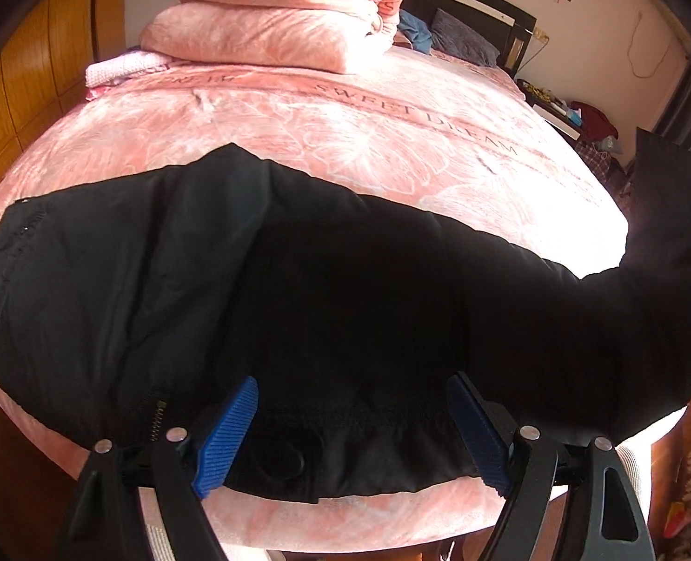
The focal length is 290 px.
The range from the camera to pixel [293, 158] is 29.4 centimetres.
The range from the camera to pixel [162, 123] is 31.6 centimetres.
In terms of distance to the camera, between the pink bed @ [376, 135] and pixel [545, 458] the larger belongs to the pink bed @ [376, 135].
